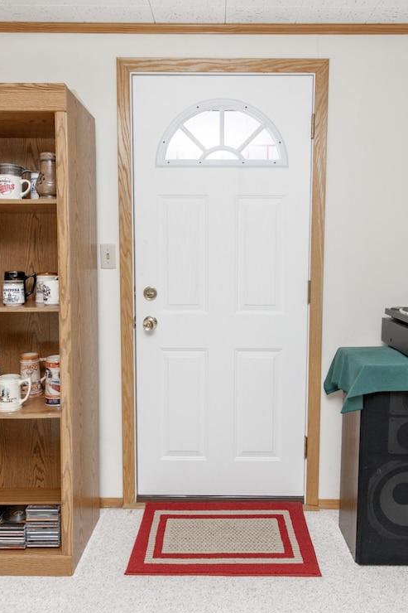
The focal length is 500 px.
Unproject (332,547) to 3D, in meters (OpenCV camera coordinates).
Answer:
(0.58, 1.08, 2.24)

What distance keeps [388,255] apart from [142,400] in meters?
1.43

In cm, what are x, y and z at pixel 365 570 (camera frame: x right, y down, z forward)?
(68, 110, 209)

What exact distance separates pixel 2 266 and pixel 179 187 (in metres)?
0.93

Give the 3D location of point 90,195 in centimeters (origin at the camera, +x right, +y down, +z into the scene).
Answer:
(-52, -51, 230)

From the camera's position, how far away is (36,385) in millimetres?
2283

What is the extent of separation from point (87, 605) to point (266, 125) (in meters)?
2.17

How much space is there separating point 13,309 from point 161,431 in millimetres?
977

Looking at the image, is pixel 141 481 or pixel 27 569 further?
pixel 141 481

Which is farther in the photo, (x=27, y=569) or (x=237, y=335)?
(x=237, y=335)

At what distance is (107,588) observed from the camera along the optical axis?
2000 mm

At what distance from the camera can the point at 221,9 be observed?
215 cm

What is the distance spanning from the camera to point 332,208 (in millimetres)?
2391

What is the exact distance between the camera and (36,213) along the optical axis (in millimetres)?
2367

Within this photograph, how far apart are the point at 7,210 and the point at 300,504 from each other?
205 centimetres

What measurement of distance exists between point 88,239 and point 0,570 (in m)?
1.44

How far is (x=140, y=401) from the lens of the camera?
255cm

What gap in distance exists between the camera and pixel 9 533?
2152 mm

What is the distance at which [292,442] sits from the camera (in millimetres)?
2538

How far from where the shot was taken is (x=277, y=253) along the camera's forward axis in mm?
2430
